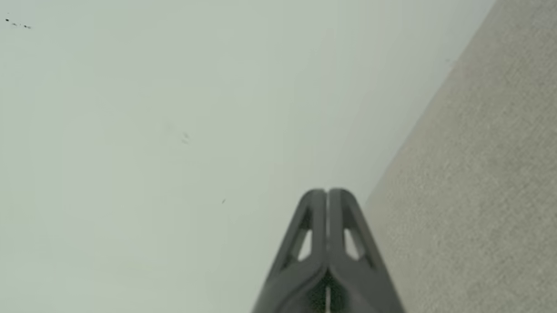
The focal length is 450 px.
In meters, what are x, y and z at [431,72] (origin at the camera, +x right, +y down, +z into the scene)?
(0.209, -0.115, 0.593)

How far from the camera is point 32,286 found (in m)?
0.939

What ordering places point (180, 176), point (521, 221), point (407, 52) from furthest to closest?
point (180, 176), point (407, 52), point (521, 221)

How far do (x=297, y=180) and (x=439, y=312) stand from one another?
469 millimetres

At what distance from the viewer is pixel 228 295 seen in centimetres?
90.5

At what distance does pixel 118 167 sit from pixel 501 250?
0.655 meters

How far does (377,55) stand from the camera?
595 millimetres

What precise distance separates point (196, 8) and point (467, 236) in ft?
1.556

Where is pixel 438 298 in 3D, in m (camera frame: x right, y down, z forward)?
(0.101, 0.090, 0.269)

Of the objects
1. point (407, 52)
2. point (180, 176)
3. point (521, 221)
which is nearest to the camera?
point (521, 221)

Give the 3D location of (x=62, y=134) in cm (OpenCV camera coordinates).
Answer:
(-33.6, -3.4, 73.3)

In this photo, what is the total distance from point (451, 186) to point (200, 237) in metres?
0.597

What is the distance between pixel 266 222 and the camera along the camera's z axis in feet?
2.571

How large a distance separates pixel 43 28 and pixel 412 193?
0.542 meters

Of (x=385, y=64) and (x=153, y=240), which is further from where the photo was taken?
(x=153, y=240)

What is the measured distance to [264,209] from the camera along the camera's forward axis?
76.8 cm

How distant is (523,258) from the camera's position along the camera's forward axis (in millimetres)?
207

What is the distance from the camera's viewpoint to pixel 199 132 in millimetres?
704

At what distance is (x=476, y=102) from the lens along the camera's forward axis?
31.3 centimetres

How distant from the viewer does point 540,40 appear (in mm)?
262

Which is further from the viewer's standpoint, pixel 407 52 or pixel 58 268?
pixel 58 268

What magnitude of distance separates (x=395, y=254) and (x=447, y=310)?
0.102 meters
